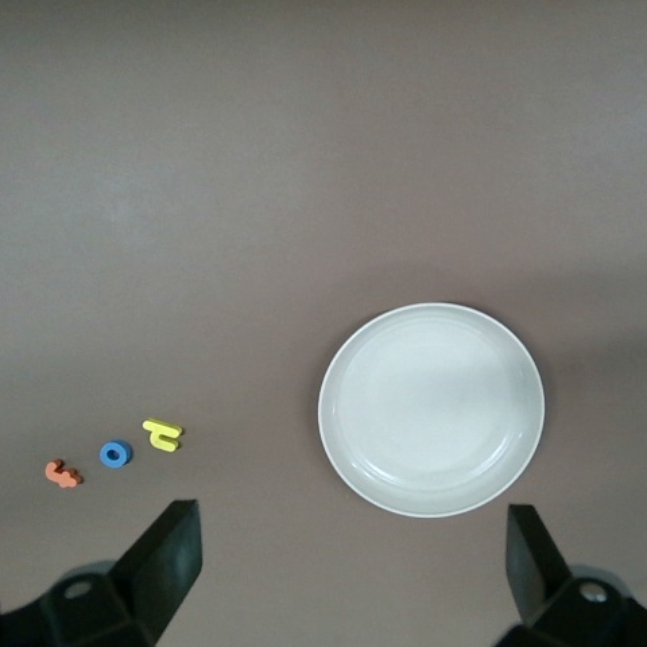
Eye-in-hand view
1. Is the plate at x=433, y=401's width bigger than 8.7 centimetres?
Yes
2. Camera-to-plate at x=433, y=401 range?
Its depth is about 47.3 centimetres.
